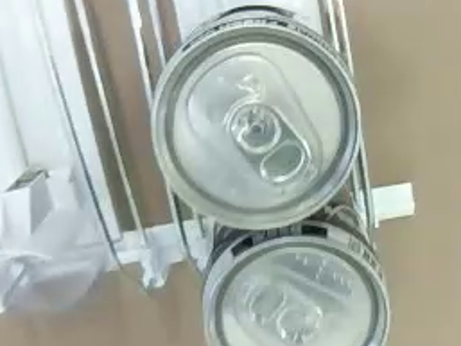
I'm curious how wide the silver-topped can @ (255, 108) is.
55 mm
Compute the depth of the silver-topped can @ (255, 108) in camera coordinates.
163 mm
